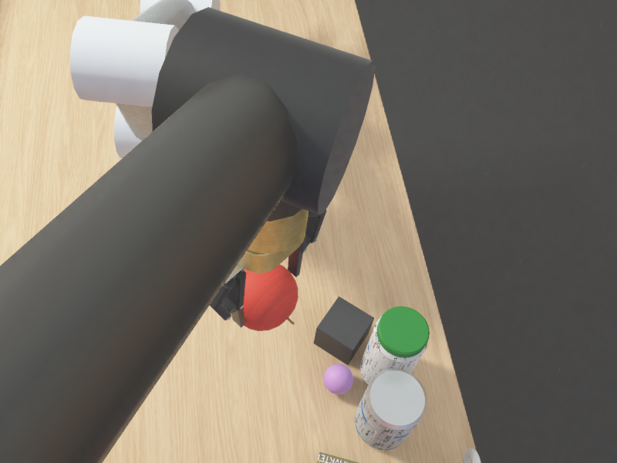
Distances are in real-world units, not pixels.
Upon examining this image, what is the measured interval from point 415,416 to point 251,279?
0.894ft

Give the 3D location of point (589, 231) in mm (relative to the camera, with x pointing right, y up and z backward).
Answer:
(982, 1, -2182)

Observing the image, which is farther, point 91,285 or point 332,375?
point 332,375

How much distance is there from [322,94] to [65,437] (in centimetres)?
21.6

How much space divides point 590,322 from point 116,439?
202.9 cm

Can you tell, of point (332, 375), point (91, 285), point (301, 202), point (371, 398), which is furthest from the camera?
point (332, 375)

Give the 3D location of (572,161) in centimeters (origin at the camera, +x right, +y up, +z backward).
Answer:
(99.2, 26.2, -234.5)

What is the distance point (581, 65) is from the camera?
8.625 feet

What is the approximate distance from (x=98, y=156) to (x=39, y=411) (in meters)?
0.909

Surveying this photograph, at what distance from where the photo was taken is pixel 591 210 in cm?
223.0

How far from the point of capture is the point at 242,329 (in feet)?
2.921

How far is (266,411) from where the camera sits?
831mm

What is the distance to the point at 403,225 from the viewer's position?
1.003m

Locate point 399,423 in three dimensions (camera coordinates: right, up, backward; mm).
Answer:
(105, -222, -725)

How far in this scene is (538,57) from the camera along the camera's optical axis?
2.636 m

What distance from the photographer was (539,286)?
6.729 feet

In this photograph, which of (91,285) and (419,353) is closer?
(91,285)

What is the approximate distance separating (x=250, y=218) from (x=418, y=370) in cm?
64.2

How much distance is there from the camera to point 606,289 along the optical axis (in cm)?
206.2

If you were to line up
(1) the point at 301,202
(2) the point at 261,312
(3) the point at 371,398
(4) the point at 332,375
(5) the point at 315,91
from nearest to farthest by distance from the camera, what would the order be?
(5) the point at 315,91 < (1) the point at 301,202 < (2) the point at 261,312 < (3) the point at 371,398 < (4) the point at 332,375

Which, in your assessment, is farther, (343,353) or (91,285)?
(343,353)

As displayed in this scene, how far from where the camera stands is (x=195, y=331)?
0.884 meters

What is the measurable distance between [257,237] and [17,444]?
29.4cm
